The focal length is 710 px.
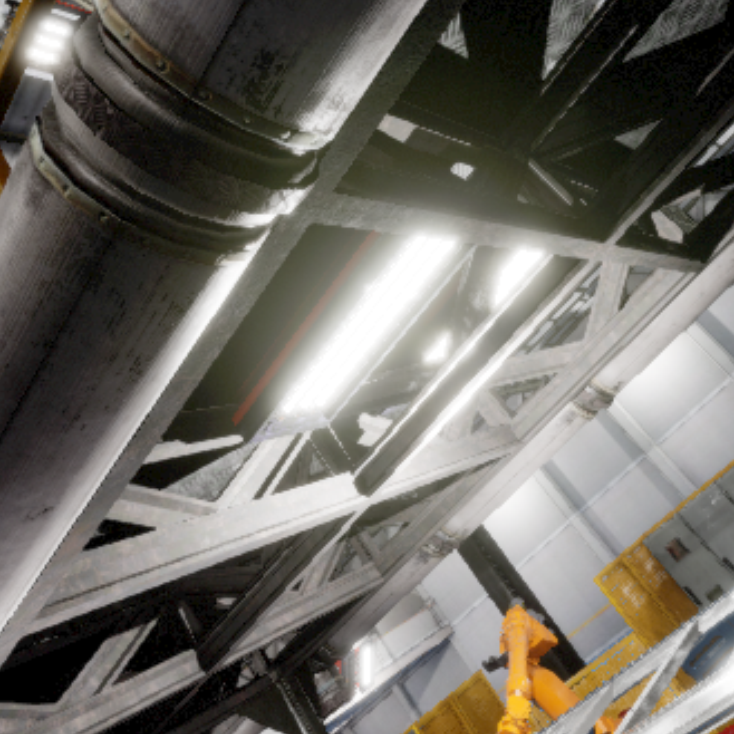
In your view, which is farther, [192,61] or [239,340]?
[239,340]

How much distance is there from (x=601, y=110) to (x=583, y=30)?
1.31ft

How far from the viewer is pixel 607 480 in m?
25.7

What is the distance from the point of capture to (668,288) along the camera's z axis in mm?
4976

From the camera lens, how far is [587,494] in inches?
1033

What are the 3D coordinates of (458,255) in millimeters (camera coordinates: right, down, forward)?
(466, -569, 3502)

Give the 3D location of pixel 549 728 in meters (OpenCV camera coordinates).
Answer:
(1.09, 2.09, 4.34)

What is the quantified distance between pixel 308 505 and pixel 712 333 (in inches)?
882

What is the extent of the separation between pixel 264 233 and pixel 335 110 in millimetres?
344

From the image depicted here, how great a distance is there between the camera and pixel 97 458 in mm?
1794

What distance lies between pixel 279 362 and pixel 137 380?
6.36 feet

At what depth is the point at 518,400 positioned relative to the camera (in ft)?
91.1

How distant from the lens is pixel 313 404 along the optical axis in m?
3.97

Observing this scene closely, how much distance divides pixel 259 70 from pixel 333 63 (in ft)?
0.41

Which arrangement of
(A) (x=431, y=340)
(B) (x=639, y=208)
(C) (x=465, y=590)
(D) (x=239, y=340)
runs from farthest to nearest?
(C) (x=465, y=590) → (A) (x=431, y=340) → (D) (x=239, y=340) → (B) (x=639, y=208)

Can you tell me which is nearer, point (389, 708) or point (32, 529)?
point (32, 529)

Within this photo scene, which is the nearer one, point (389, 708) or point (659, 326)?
point (659, 326)

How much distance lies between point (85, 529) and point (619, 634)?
27095 mm

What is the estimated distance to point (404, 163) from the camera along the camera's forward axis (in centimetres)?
227

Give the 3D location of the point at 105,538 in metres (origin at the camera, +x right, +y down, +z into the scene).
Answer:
(-1.54, 1.00, 4.60)

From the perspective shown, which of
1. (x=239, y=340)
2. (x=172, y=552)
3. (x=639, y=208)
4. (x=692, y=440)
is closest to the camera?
(x=639, y=208)

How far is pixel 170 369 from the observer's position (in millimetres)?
1685

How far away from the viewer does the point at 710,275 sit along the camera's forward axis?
4918mm
